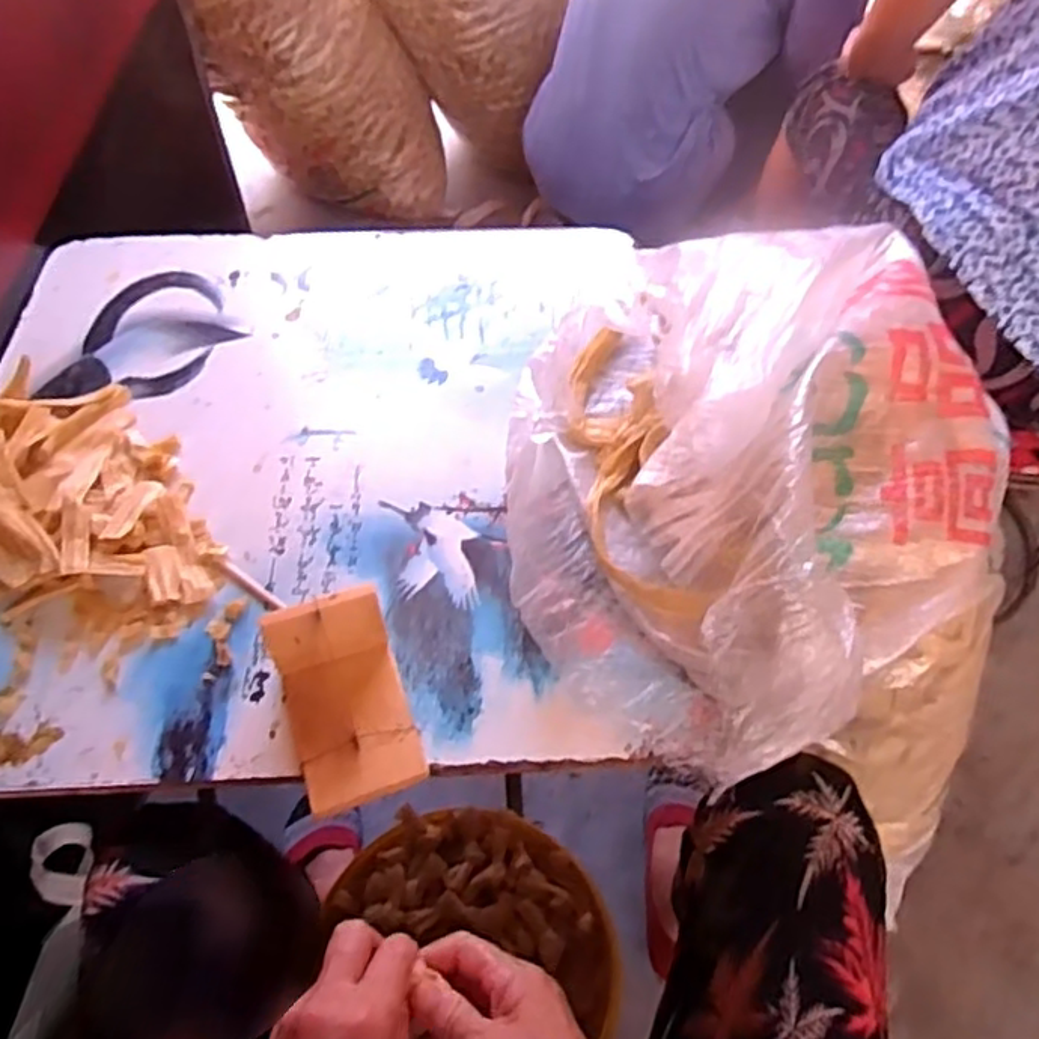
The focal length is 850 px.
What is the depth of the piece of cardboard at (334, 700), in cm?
53.9
